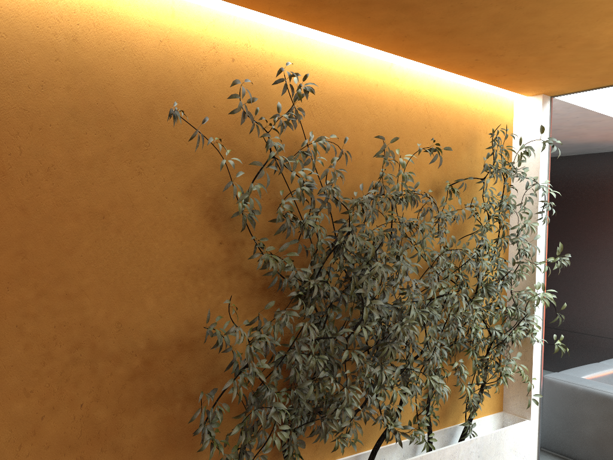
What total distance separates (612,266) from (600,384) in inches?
117

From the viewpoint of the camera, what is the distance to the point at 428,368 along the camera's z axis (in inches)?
129

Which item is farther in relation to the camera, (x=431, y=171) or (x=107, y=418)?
(x=431, y=171)

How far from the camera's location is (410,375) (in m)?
3.20

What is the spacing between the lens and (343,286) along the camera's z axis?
11.1ft

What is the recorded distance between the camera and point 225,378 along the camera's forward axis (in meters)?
2.89

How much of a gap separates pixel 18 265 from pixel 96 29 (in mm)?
1132

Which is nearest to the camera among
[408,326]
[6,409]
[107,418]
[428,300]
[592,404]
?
[6,409]

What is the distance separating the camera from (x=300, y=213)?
10.4ft

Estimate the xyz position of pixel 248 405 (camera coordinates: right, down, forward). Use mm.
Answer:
(-282, 855, 2592)

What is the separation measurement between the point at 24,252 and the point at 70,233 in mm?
202

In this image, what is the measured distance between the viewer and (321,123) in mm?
3243

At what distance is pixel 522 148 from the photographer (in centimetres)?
393

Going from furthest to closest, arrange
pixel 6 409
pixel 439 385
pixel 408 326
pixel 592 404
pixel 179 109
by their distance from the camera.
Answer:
pixel 592 404 → pixel 439 385 → pixel 408 326 → pixel 179 109 → pixel 6 409

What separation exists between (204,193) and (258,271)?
545 millimetres

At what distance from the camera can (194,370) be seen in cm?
279

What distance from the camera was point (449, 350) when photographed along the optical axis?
148 inches

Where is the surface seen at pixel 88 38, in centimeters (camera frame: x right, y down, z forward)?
(-100, -88, 244)

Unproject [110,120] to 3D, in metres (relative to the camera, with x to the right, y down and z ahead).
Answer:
(-0.93, -0.52, 2.51)

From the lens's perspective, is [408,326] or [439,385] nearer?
[408,326]

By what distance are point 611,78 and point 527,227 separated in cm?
120

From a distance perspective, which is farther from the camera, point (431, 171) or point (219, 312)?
point (431, 171)

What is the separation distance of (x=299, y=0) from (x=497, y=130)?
7.54 feet
